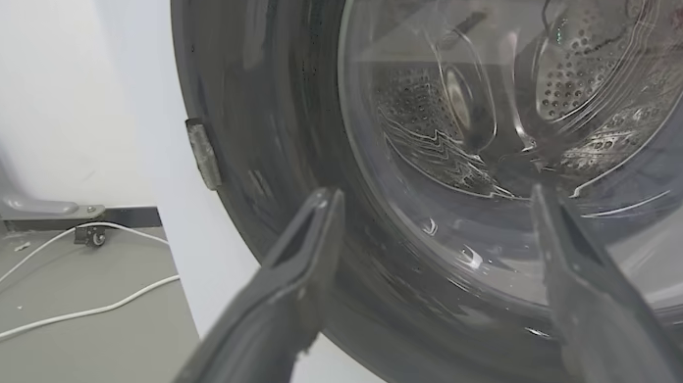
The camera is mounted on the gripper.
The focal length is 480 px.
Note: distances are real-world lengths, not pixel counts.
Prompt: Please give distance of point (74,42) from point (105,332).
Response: 526 mm

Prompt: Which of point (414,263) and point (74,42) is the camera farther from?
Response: point (74,42)

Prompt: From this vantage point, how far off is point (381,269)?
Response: 371 mm

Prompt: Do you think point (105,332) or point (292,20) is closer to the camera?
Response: point (292,20)

